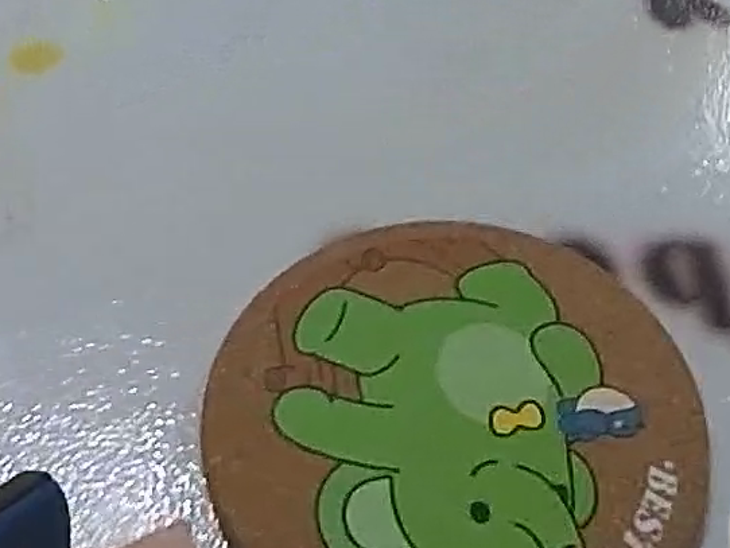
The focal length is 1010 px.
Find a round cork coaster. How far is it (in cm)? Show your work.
Pixel: (451, 440)
Endpoints: (202, 451), (707, 451)
Size in the image = 707 - 202 = 505 px
Physical size ≈ 9.6 cm
Depth = focal length · physical size / size in the image = 1010 · 9.6 / 505 = 19.2 cm
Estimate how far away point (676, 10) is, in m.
0.287
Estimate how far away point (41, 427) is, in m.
0.186
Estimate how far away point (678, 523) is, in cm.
17.6
